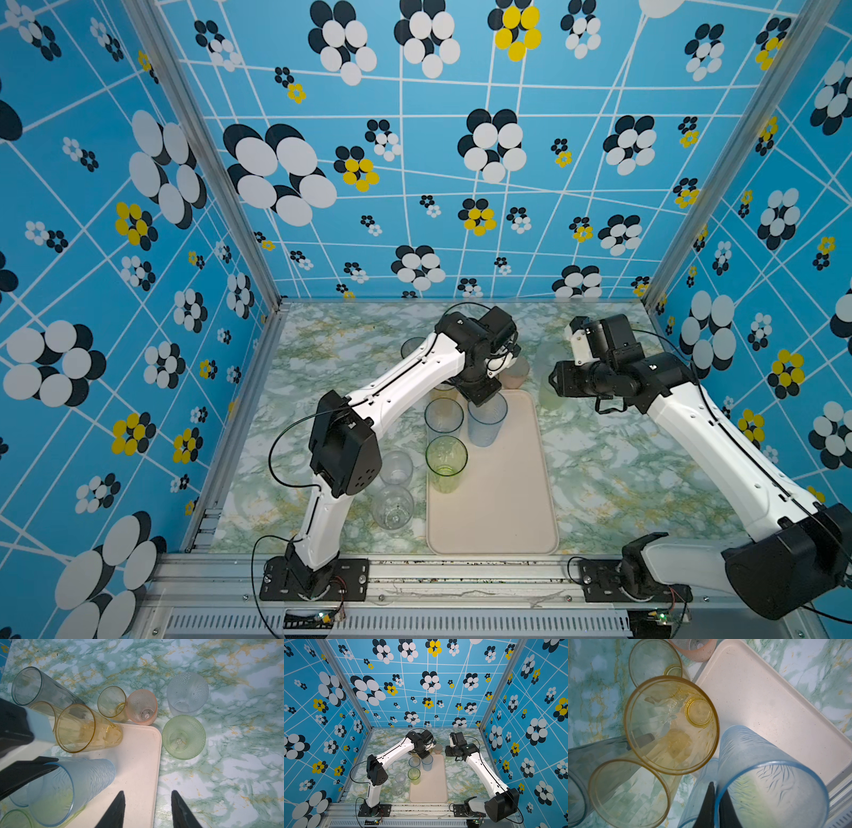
Q: What move in the plane normal to the approach direction makes the tool tip face the smoky grey tumbler near (31, 686) head-on? Measure in meters.
A: left 0.278 m, up 0.064 m
Q: Is the smoky grey tumbler near (31, 686) beyond where the jaws end up after a 0.5 m advance along their pointing direction? (yes/no)
A: no
